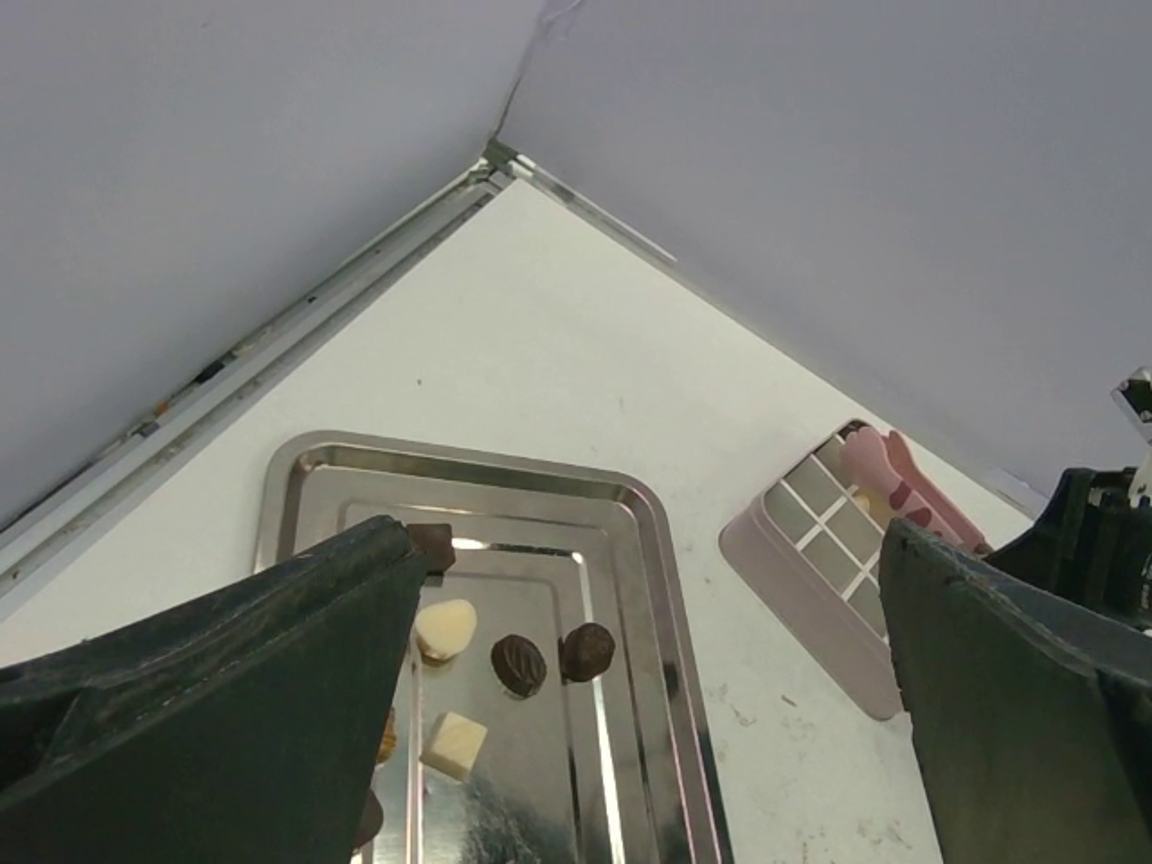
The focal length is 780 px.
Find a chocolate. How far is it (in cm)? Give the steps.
Pixel: (521, 666)
Endpoints: (496, 642), (541, 687)
Apparent size = √((541 − 496)² + (687 − 642)²) = 64 px
Actual size ≈ 3.5 cm
Depth = focal length × actual size / apparent size = 780 × 3.5 / 64 = 42.7 cm
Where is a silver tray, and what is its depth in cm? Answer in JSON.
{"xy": [589, 787], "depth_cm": 42.7}
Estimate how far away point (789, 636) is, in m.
0.560
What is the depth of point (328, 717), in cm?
11.1
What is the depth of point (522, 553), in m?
0.497
